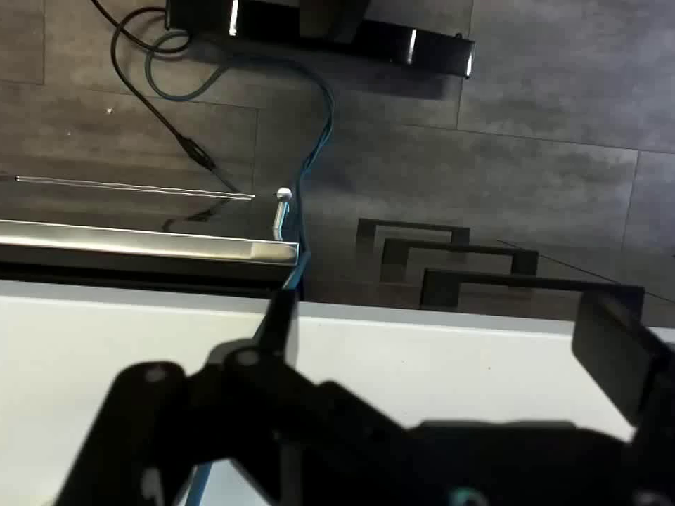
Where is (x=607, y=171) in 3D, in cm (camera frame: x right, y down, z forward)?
(74.7, -22.5, 142.8)

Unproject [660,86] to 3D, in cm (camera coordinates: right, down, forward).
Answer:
(88.0, -45.4, 141.0)

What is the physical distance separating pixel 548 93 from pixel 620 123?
22.1 cm

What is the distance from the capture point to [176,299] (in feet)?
1.237

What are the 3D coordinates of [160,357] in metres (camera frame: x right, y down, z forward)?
(-0.123, 0.073, 0.359)

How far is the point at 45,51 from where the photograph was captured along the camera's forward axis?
48.40 inches

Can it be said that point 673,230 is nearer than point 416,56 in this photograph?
No

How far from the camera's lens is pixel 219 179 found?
1.316 m

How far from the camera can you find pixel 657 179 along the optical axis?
144.1 centimetres

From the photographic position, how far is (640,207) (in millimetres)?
1447

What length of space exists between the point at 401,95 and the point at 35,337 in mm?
1176

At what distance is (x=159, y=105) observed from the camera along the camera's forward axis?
50.84 inches

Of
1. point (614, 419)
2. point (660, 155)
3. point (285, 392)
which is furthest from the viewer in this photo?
point (660, 155)

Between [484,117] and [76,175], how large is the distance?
3.472ft

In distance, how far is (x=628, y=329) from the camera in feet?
0.432

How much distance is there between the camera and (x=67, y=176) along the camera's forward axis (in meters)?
1.275

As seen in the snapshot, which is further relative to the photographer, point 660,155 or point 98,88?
point 660,155

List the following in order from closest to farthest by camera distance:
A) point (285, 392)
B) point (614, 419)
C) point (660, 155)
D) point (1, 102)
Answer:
point (285, 392)
point (614, 419)
point (1, 102)
point (660, 155)

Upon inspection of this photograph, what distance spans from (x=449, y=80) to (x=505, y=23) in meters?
0.206

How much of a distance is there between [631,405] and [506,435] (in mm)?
57

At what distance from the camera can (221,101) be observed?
51.35 inches

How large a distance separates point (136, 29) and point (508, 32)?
94.2 centimetres

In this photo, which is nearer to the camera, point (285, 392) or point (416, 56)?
point (285, 392)
